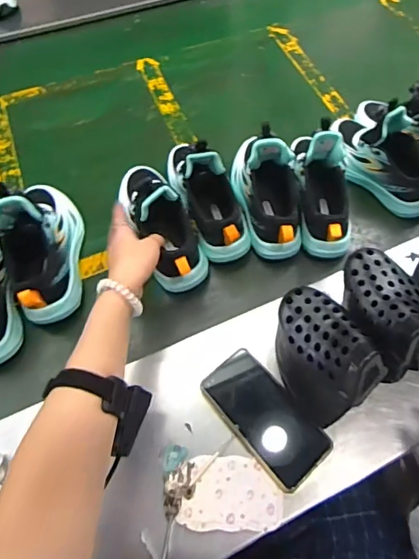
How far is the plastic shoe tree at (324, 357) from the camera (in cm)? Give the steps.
Edge pixels: (282, 298), (362, 401)
Physical size ≈ 14.5 cm
Size in pixels = √((362 − 282)² + (401 − 298)²) = 130 px
Focal length ≈ 450 px
Depth = focal length × physical size / size in pixels = 450 × 14.5 / 130 = 50.2 cm
